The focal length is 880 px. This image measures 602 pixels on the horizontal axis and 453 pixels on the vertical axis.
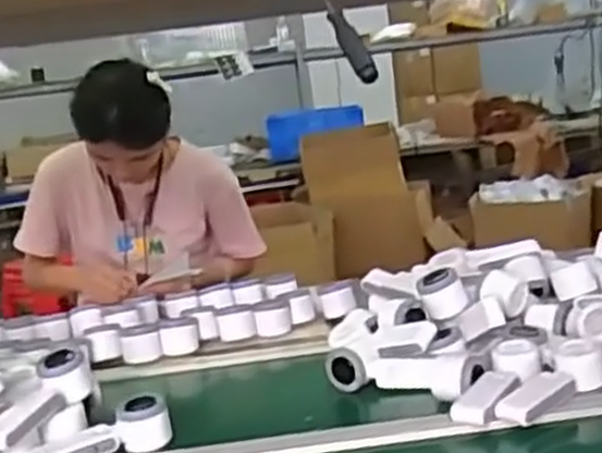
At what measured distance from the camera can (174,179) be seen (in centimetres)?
184.4

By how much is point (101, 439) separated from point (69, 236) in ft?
2.979

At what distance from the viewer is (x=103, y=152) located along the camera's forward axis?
5.138 ft

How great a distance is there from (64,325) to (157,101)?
43.9 cm

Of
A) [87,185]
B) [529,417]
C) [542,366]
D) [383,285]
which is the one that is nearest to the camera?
[529,417]

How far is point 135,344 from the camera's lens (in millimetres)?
1349

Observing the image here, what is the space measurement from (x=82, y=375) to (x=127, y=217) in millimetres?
767

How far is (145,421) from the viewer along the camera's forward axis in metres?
1.025

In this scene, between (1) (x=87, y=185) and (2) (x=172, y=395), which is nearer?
(2) (x=172, y=395)

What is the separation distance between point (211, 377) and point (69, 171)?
62.4cm

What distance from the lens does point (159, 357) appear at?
1352 mm

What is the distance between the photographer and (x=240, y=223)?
191.1cm

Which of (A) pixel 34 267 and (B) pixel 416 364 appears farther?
(A) pixel 34 267

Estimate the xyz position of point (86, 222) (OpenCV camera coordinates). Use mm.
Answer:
(-445, -8, 1821)

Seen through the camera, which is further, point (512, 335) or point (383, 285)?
point (383, 285)

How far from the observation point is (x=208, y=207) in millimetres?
1881

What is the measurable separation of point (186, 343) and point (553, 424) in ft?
1.984

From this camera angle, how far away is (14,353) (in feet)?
4.405

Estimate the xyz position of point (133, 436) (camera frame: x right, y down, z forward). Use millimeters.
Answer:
(-196, 246, 1023)

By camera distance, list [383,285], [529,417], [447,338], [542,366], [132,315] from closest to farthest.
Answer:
1. [529,417]
2. [542,366]
3. [447,338]
4. [383,285]
5. [132,315]

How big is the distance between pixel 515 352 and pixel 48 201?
3.610 ft

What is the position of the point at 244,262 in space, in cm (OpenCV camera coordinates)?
(-12.8, 8.3, 198.5)

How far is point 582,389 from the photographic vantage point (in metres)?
1.045
